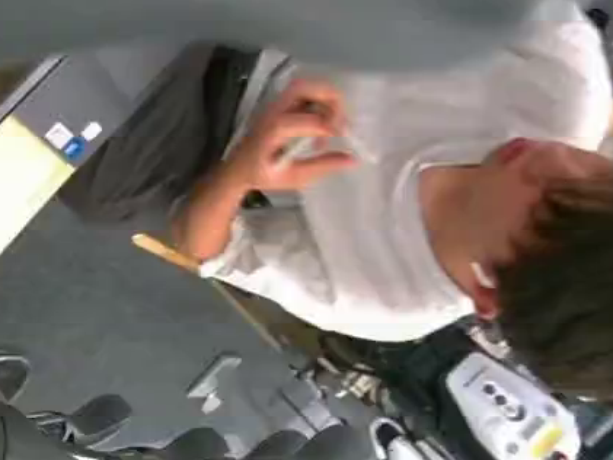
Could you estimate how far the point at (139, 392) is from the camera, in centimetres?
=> around 291 centimetres
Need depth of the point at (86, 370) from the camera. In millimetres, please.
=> around 2437 millimetres
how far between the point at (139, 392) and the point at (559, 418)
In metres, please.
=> around 1.87 metres
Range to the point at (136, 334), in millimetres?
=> around 2550 millimetres
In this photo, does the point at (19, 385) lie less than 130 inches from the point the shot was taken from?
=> yes
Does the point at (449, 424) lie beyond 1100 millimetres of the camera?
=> yes
